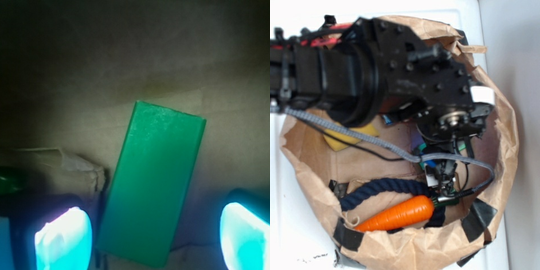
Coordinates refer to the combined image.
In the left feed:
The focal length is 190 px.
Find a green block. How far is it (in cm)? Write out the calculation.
Pixel: (152, 183)
Opposite edges: (128, 258), (172, 110)
Apparent size = √((172 − 128)² + (258 − 110)²) = 154 px
True size ≈ 5.9 cm
Depth = focal length × true size / apparent size = 190 × 5.9 / 154 = 7.3 cm
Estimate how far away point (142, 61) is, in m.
0.073
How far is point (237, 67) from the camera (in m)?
0.074
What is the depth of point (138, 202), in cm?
7.0
